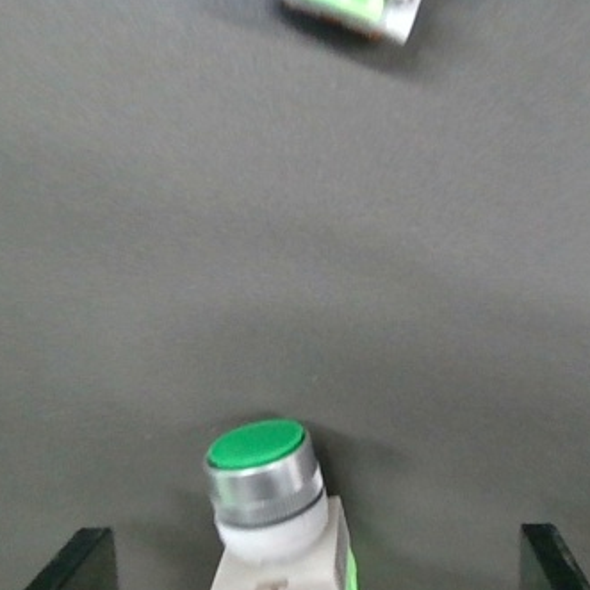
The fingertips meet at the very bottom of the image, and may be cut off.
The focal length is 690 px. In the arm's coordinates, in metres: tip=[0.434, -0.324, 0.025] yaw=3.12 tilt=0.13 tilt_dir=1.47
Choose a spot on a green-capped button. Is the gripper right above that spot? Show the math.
Green-capped button: pixel (257, 444)
Where the gripper would land: (320, 571)
Offset right in the picture ≈ -0.015 m
Offset up in the picture ≈ 0.028 m
Picture right, in the arm's axes = (cos(yaw), sin(yaw)) = (cos(3.12), sin(3.12)) = (-1.000, 0.022)
Picture up, in the arm's axes = (-sin(yaw), cos(yaw)) = (-0.022, -1.000)
Move = offset right × picture right + offset up × picture up = -0.015 × (-1.000, 0.022) + 0.028 × (-0.022, -1.000) = (0.014, -0.028) m
Goal = tip + move = (0.434, -0.324) + (0.014, -0.028) = (0.448, -0.352) m
Length of the move = √(0.014² + (-0.028)²) = 0.031 m
Lined up (within 0.02 m)? 0.031 ≥ 0.02, so no
